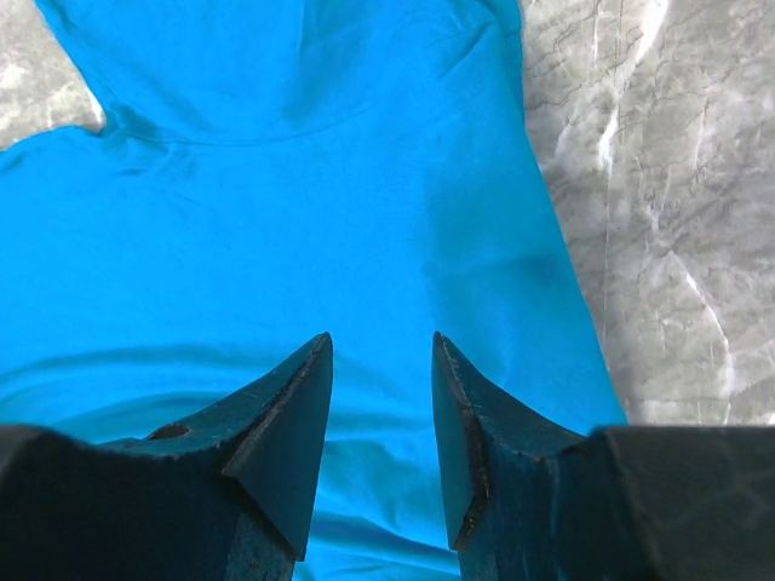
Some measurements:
Question: Report the distance the teal cloth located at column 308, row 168 lies ahead of the fingertips along the gripper's heading.
Answer: Approximately 9.6 centimeters.

Question: What's the sideways correction so the jaws line up with the teal cloth?
Answer: Left: 3.5 centimeters.

